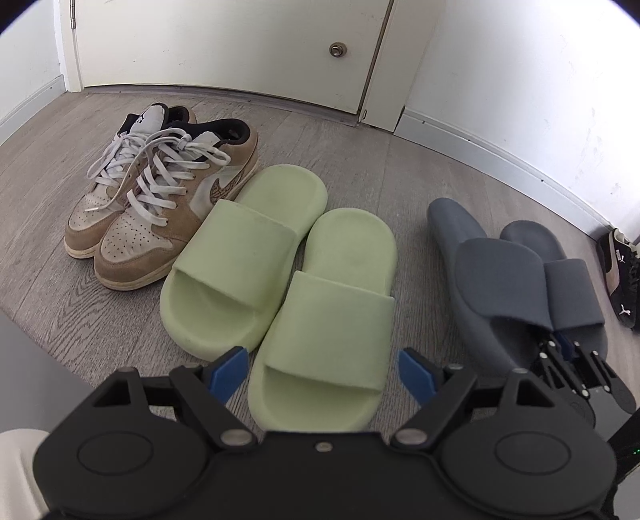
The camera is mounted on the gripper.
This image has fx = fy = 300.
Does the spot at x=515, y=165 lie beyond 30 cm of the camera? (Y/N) Y
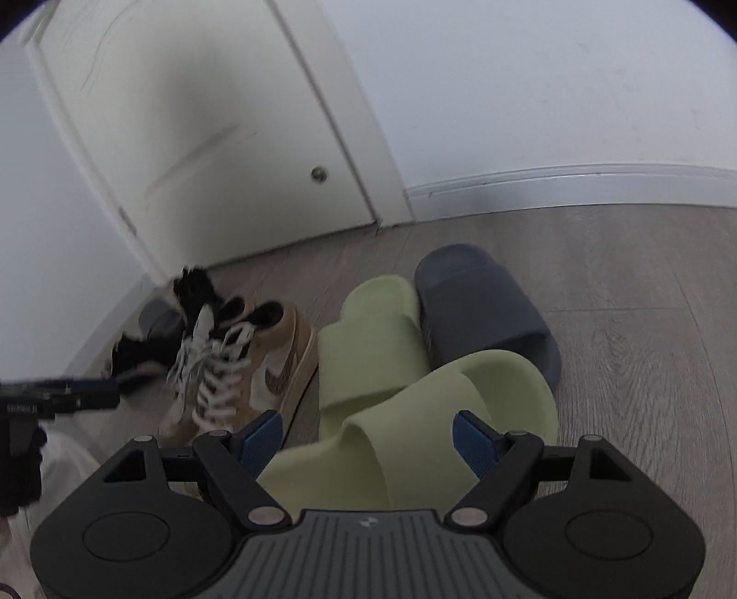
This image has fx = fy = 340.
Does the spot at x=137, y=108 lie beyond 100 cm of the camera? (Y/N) N
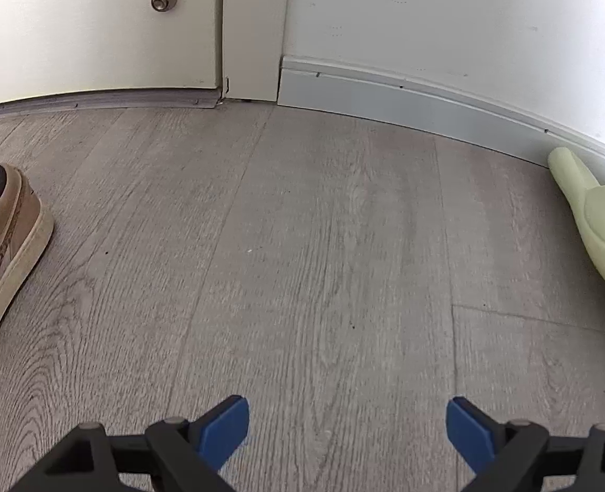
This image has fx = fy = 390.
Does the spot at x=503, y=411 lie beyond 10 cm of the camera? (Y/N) Y
